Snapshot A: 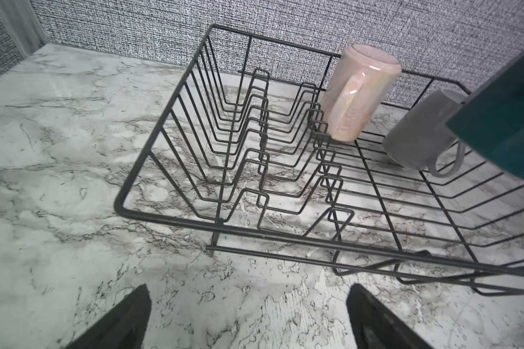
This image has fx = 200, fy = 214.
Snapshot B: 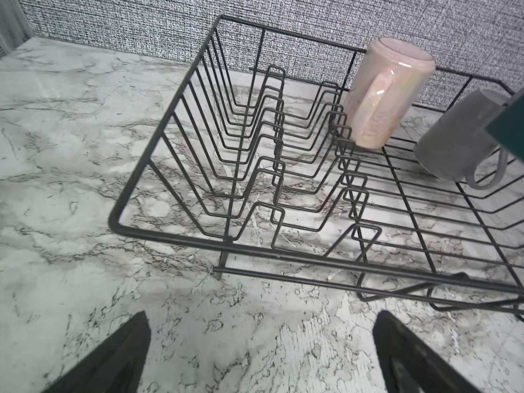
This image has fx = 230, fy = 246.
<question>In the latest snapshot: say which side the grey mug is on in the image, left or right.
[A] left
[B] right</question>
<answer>B</answer>
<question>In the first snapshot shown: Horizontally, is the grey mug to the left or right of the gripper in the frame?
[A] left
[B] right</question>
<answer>B</answer>
